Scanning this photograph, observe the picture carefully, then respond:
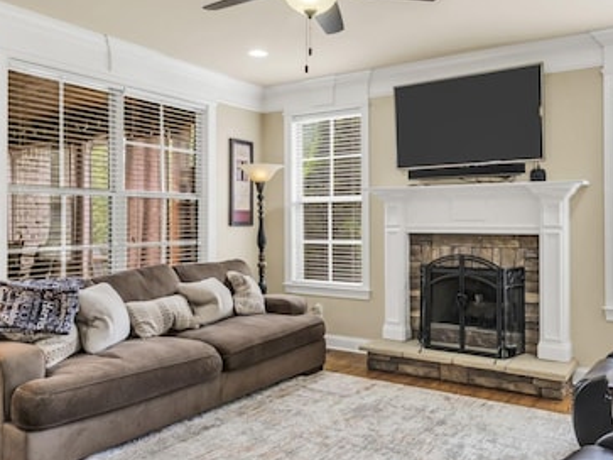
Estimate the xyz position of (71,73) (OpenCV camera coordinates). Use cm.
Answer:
(-178, -120, 449)

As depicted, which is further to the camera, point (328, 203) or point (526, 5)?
point (328, 203)

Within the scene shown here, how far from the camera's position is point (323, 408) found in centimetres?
392

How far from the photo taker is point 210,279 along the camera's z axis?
4.73m

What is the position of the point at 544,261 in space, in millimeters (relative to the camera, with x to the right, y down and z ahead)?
(1883, 246, 4281)

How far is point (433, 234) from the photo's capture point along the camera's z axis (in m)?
4.95

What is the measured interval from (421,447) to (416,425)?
34cm

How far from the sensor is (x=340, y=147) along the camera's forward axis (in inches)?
223

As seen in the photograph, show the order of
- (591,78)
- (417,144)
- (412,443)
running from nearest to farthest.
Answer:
(412,443)
(591,78)
(417,144)

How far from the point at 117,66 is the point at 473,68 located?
2.96m

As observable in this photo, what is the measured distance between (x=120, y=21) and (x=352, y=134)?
2351 mm

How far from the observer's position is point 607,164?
408cm

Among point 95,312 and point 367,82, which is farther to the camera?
point 367,82

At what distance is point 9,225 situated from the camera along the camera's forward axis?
4173 millimetres

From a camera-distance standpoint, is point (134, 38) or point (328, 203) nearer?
point (134, 38)

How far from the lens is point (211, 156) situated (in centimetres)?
558

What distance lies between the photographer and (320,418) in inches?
147

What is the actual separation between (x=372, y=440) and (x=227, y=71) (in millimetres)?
3701

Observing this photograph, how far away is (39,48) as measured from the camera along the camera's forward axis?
4.21 metres

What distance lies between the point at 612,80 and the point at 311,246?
10.6 feet

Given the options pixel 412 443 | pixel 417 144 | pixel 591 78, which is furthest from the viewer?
pixel 417 144

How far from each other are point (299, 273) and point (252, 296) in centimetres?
123

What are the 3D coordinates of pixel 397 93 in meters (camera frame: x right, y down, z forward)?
(0.85, -1.25, 5.08)
